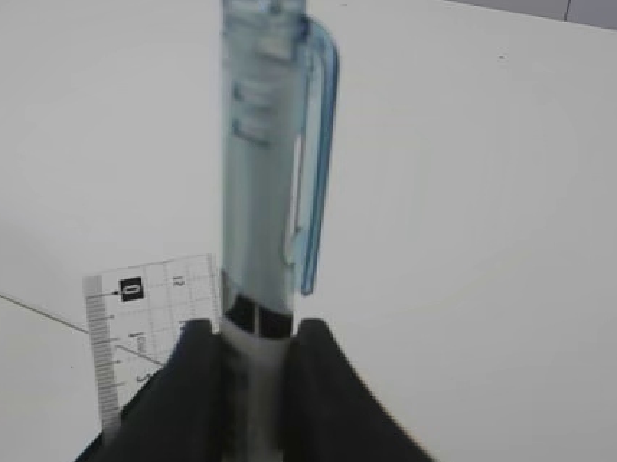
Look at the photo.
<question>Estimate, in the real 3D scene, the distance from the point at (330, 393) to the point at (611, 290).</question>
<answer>13.2 in.</answer>
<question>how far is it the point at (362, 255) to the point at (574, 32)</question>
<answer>17.3 in.</answer>
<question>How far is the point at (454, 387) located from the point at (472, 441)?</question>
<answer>1.1 in.</answer>
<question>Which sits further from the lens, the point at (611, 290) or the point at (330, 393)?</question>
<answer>The point at (611, 290).</answer>
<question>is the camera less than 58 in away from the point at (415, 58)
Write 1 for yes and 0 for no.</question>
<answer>1</answer>
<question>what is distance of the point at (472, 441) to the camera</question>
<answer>11.9 in.</answer>
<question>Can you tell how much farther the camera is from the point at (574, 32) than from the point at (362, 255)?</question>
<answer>12.2 in.</answer>
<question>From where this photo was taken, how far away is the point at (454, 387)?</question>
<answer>12.8 in.</answer>
